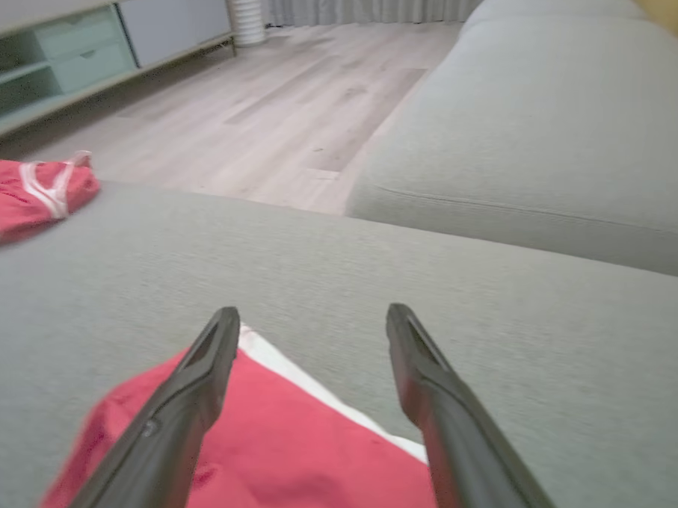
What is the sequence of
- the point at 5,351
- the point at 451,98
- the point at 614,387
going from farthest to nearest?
the point at 451,98 → the point at 5,351 → the point at 614,387

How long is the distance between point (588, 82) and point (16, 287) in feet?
2.784

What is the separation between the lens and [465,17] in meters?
3.096

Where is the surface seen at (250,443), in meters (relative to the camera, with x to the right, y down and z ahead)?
(-0.040, 0.086, 0.157)

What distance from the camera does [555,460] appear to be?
179mm

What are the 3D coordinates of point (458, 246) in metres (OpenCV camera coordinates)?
(0.106, -0.006, 0.341)

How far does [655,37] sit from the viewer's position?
908mm

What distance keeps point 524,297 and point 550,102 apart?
1.481 feet

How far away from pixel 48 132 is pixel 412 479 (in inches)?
98.29

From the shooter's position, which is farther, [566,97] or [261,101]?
[261,101]

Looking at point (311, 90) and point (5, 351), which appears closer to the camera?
point (5, 351)

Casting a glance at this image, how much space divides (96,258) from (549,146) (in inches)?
21.41

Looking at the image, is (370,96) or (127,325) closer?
(127,325)

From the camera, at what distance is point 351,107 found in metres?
1.757

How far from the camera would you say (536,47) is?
0.855 meters

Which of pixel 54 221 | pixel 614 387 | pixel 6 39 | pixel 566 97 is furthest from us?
pixel 6 39

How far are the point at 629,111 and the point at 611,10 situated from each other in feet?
3.496

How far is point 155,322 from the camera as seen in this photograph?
26.6 cm

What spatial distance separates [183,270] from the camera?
12.44 inches

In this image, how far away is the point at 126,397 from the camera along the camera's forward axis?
6.48 inches

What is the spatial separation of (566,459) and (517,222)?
31.4 cm

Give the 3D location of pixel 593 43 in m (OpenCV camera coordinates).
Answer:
(0.544, -0.450, 0.853)

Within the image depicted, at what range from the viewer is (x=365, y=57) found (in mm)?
2437
